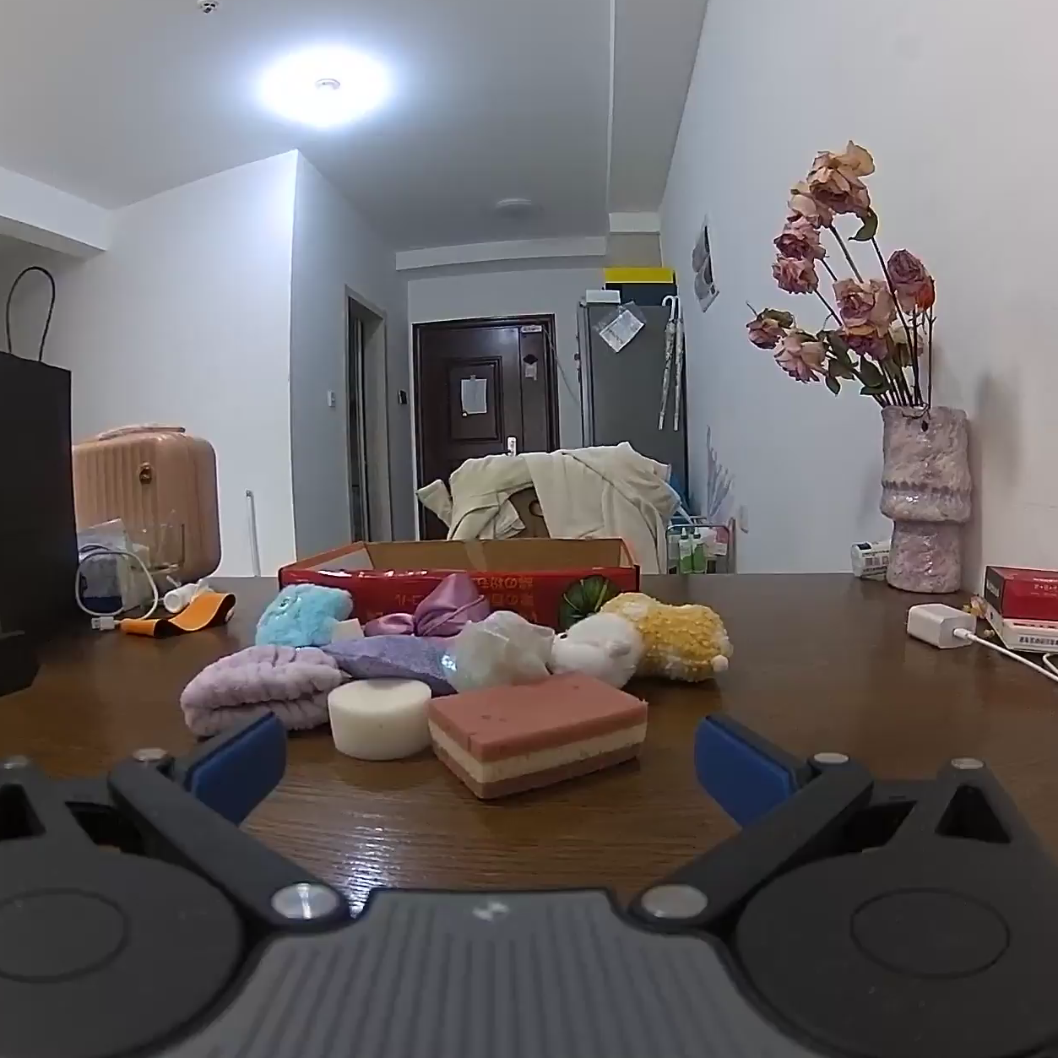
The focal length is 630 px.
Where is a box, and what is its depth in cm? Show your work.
Position in the image: (554, 583)
Opposite edges: (280, 584), (639, 584)
Apparent span = 639 - 280 = 359 px
True span: about 32.3 cm
Depth = focal length * true span / apparent span = 630 * 32.3 / 359 = 56.7 cm
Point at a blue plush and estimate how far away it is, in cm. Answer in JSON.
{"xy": [305, 614], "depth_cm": 49.9}
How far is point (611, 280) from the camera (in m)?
3.225
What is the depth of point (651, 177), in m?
2.979
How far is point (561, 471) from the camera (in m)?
1.408
